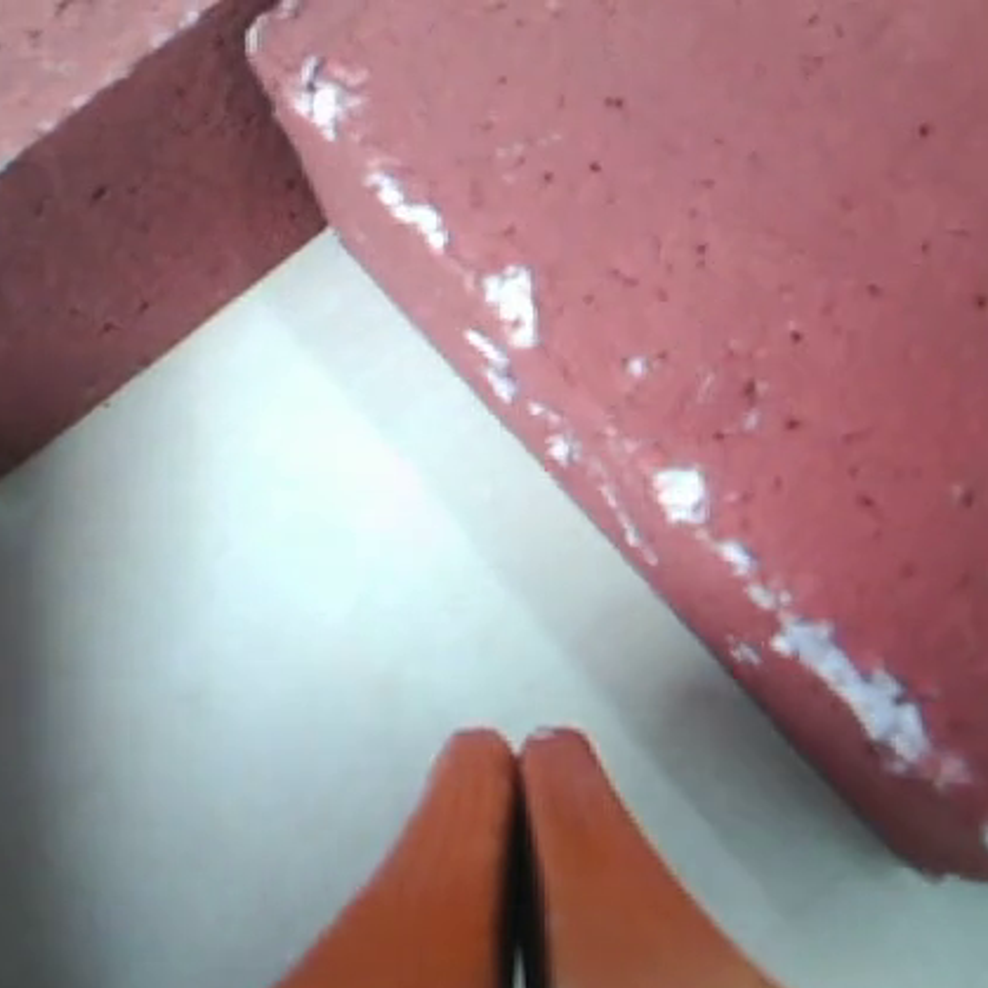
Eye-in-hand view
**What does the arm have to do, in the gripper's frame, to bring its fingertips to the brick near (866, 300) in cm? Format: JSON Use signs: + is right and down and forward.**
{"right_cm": 3.3, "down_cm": -5.2, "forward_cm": 1.2}

